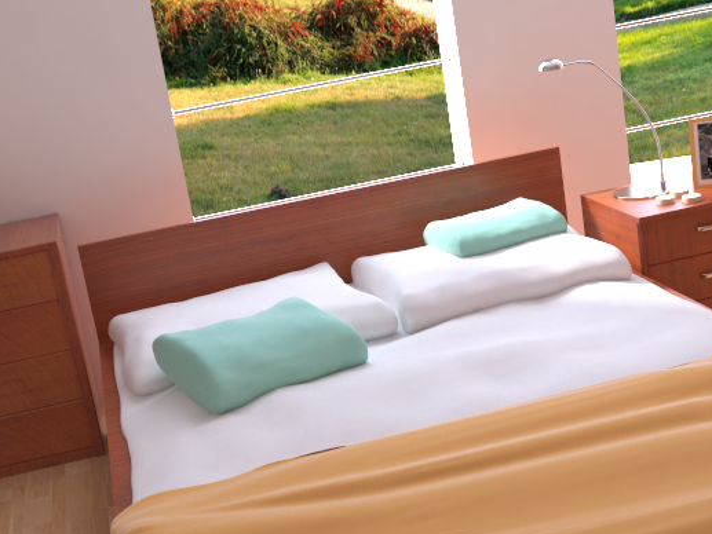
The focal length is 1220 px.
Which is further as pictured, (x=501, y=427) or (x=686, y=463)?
(x=501, y=427)

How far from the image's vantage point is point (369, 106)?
5.86 meters

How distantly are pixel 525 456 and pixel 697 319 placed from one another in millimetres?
777

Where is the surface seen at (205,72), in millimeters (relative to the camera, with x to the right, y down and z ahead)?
(-698, -905, 5648)

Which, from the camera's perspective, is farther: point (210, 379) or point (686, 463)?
point (210, 379)

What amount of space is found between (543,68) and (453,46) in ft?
1.72

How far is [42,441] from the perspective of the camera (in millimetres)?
3307

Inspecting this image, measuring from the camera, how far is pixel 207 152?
573cm

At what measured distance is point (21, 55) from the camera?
3.46 meters

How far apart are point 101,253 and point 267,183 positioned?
2.50 metres

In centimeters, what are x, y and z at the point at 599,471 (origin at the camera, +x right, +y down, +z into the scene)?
(40, 34, 206)

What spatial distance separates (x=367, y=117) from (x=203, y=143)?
80 cm

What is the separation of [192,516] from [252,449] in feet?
1.10

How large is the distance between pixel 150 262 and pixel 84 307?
367mm

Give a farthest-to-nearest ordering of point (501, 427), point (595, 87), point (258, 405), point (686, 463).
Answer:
point (595, 87), point (258, 405), point (501, 427), point (686, 463)

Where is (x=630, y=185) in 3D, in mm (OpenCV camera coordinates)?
(793, -238, 3599)

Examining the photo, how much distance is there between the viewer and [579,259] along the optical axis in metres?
3.12

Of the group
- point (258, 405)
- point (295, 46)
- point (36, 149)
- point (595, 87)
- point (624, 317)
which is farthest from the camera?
point (295, 46)

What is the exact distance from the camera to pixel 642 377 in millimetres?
2393

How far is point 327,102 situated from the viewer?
19.1ft

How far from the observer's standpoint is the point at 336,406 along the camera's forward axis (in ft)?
8.43

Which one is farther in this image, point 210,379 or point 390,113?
point 390,113

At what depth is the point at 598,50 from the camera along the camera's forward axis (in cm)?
386
